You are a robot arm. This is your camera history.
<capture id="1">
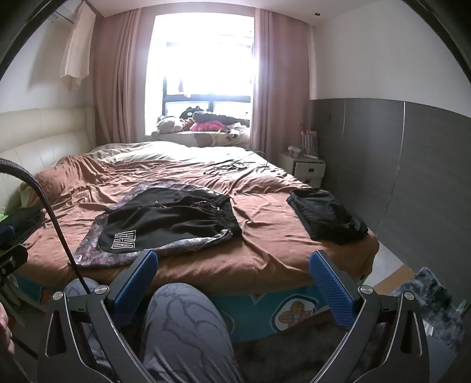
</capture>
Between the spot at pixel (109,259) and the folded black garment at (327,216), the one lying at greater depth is the folded black garment at (327,216).
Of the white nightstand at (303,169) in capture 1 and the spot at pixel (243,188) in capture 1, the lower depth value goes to the spot at pixel (243,188) in capture 1.
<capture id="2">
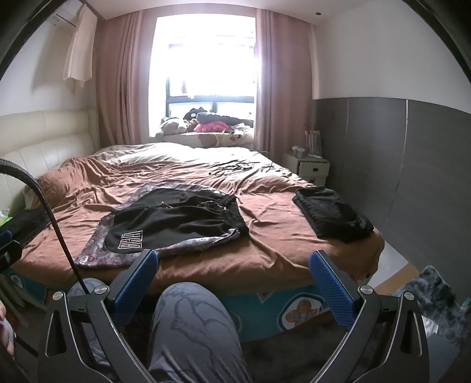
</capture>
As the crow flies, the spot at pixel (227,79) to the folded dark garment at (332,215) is 2.09m.
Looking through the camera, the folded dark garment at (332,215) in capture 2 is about 0.50m away.
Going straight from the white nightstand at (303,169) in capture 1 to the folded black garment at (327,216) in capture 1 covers 1.48m.
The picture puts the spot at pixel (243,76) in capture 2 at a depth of 1.93m.
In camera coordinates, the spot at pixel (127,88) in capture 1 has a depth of 1.38m.
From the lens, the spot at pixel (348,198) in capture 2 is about 1.65m away.
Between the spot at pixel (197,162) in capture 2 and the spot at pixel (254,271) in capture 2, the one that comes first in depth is the spot at pixel (254,271) in capture 2.
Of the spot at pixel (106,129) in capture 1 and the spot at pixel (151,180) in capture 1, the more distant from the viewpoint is the spot at pixel (106,129) in capture 1.
